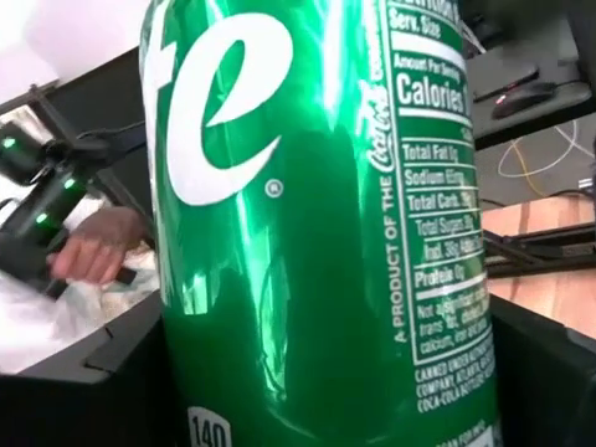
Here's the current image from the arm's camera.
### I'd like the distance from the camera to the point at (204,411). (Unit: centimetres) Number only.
6.7

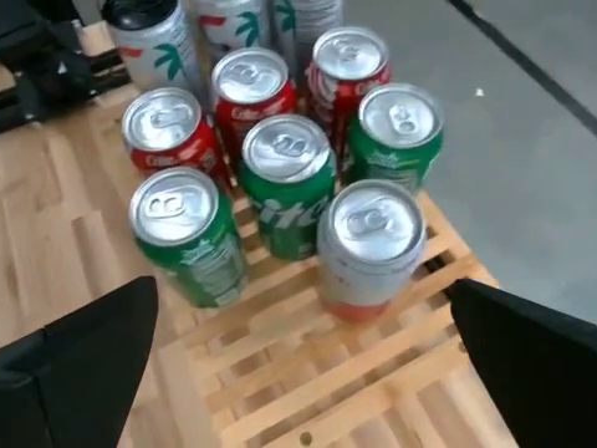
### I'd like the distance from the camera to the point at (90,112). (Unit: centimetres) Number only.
66.2

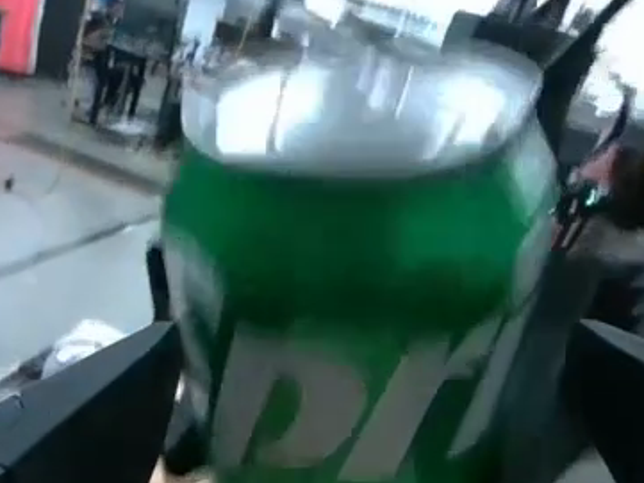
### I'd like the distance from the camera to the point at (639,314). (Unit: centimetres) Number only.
17.4

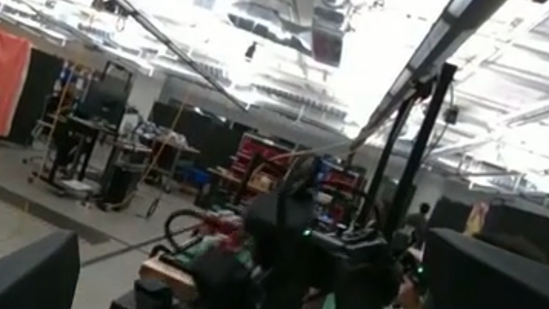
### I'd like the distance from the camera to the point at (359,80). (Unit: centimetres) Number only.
576.7

